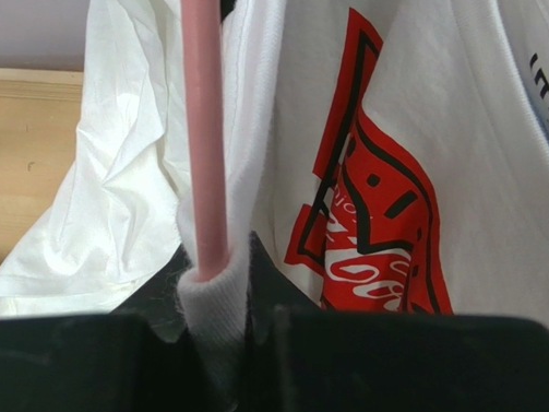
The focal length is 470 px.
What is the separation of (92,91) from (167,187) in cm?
12.2

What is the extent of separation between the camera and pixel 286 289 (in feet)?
0.307

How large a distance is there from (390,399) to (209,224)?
0.051 m

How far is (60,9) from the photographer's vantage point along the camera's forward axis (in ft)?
1.469

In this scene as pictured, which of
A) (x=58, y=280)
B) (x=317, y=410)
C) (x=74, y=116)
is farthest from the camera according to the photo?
(x=74, y=116)

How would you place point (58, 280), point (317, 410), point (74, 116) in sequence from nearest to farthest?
point (317, 410) → point (58, 280) → point (74, 116)

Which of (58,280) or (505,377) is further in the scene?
(58,280)

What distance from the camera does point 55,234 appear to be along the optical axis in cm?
46.0

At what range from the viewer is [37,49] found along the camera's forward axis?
0.514 metres

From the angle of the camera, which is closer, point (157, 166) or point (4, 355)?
point (4, 355)

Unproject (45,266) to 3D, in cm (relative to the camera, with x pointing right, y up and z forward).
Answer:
(-22.6, -5.9, 44.6)

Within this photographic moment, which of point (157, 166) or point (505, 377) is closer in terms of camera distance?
point (505, 377)

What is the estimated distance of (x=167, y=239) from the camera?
44.3cm

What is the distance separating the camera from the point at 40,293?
17.37 inches

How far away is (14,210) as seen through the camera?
1.689 ft

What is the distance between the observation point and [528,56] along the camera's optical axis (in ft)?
0.493

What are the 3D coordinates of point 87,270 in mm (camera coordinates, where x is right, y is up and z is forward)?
(-182, -63, 446)

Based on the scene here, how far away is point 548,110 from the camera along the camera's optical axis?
14.9cm

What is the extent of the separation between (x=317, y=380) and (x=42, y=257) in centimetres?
47.9

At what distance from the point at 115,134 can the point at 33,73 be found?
14.8cm

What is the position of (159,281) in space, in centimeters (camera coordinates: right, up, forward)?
(-2.4, -1.5, 9.6)
